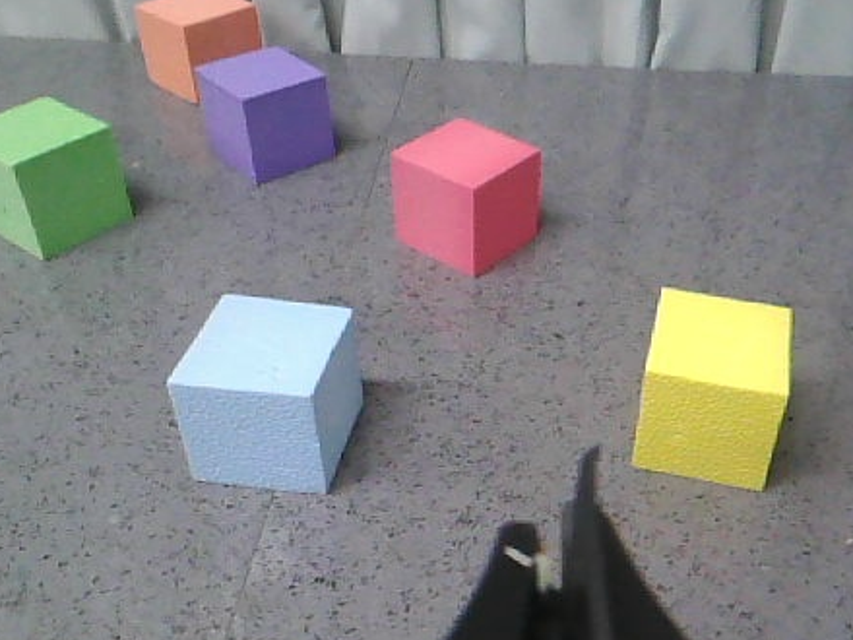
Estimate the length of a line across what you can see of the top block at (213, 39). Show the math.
Physical size ≈ 8.8 cm
Endpoints: (144, 56), (261, 29)
Apparent size = √((261 − 144)² + (56 − 29)²) = 120 px
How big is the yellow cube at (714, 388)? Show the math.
Physical size ≈ 8.3 cm
Endpoints: (700, 478), (730, 298)
Apparent size = √((730 − 700)² + (478 − 298)²) = 182 px
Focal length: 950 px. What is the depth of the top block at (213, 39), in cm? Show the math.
Depth = focal length × physical size / apparent size = 950 × 8.8 / 120 = 69.7 cm
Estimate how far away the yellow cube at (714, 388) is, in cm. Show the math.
Depth = focal length × physical size / apparent size = 950 × 8.3 / 182 = 43.3 cm
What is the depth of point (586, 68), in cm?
78.2
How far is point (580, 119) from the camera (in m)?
0.71
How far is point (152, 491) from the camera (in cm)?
41.5
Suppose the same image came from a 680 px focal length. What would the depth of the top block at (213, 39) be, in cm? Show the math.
Depth = focal length × physical size / apparent size = 680 × 8.8 / 120 = 49.9 cm
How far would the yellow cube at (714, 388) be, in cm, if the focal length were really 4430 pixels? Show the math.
Depth = focal length × physical size / apparent size = 4430 × 8.3 / 182 = 202.0 cm
